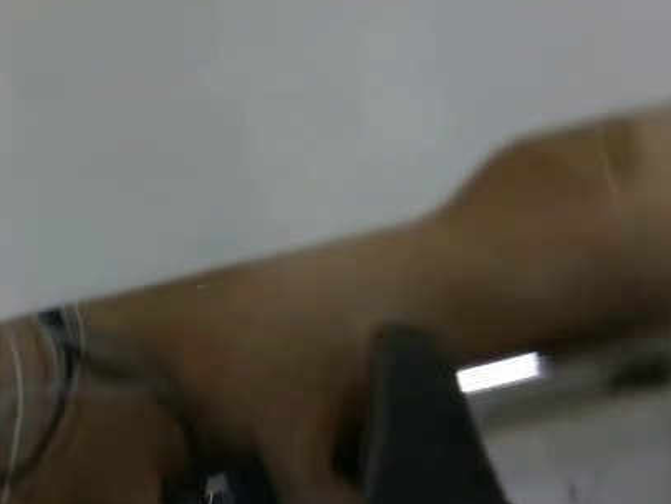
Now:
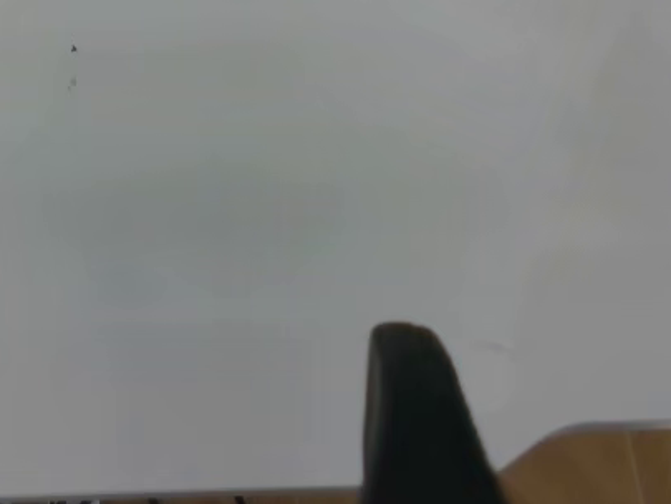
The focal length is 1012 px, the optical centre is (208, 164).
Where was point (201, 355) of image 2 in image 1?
[143, 152]
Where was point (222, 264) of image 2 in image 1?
[145, 53]
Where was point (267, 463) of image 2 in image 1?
[229, 242]
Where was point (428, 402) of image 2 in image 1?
on the gripper
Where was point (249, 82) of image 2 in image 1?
out of view
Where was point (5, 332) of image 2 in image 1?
out of view
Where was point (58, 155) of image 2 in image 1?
out of view
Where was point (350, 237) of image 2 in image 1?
out of view
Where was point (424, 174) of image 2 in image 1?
out of view
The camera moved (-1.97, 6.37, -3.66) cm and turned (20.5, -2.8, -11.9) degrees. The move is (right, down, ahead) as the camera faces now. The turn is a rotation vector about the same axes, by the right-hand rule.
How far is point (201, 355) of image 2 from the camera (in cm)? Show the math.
In image 1: (143, 152)
Lens distortion: small
Without the rotation = (143, 152) rotated by (-20.5, 2.8, 11.9) degrees = (155, 517)
Shift in y = 517 - 355 = 162 px
Pixels from centre = 517 - 164 = 353 px
Depth = (focal length * move down - pixels from centre * move ahead) / shift = (1012 * 6.37 - 353 * (-3.66)) / 162 = (6446.44 - (-1291.98)) / 162 = 7738.42 / 162 = 47.8 cm
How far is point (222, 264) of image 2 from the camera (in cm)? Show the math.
In image 1: (145, 53)
Lens distortion: small
Without the rotation = (145, 53) rotated by (-20.5, 2.8, 11.9) degrees = (180, 412)
Shift in y = 412 - 264 = 148 px
Pixels from centre = 412 - 164 = 248 px
Depth = (focal length * move down - pixels from centre * move ahead) / shift = (1012 * 6.37 - 248 * (-3.66)) / 148 = (6446.44 - (-907.68)) / 148 = 7354.12 / 148 = 49.7 cm
